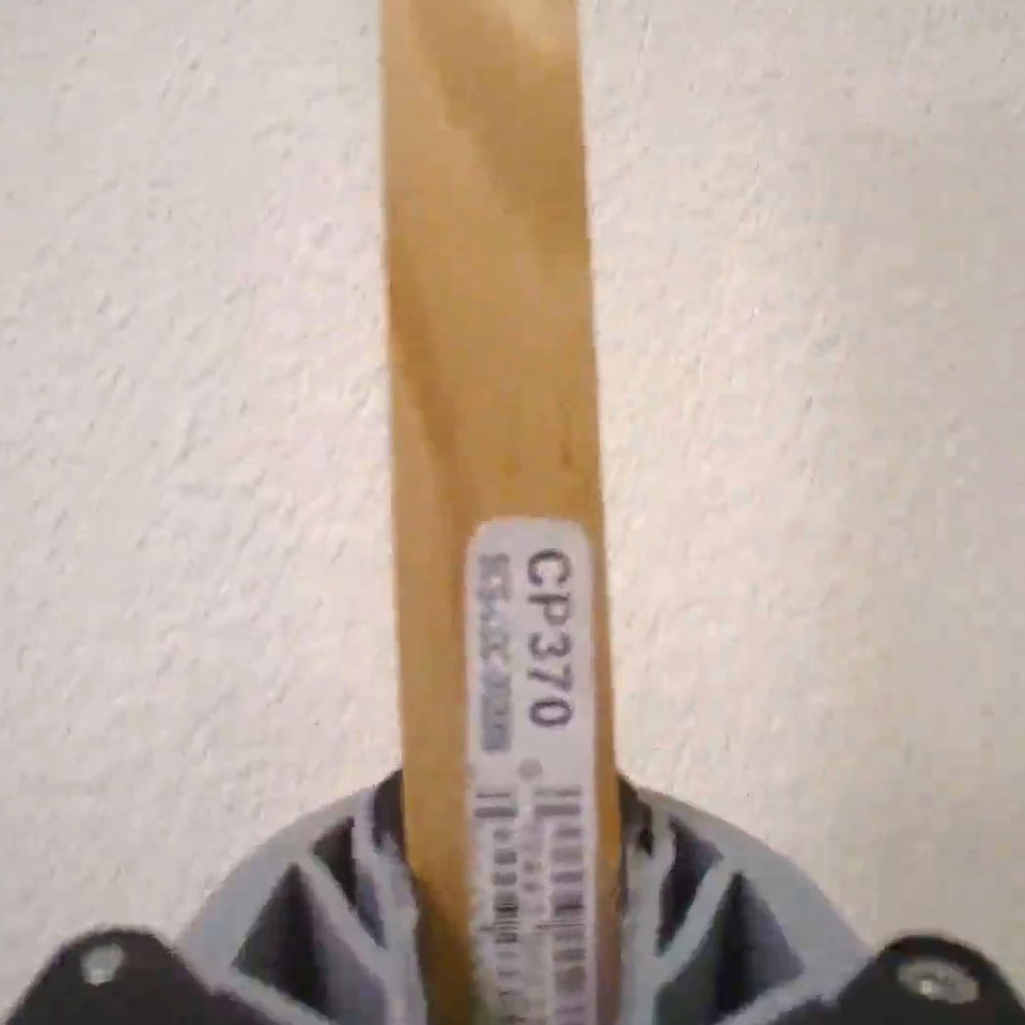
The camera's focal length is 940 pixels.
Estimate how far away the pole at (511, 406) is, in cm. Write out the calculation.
Physical span ≈ 1.9 cm
Edge pixels: (389, 413), (598, 402)
Span in pixels = √((598 - 389)² + (413 - 402)²) = 209 px
Distance = focal length × physical span / span in pixels = 940 × 1.9 / 209 = 8.5 cm
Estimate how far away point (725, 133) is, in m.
0.248
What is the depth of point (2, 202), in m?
0.241
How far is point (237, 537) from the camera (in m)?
0.227
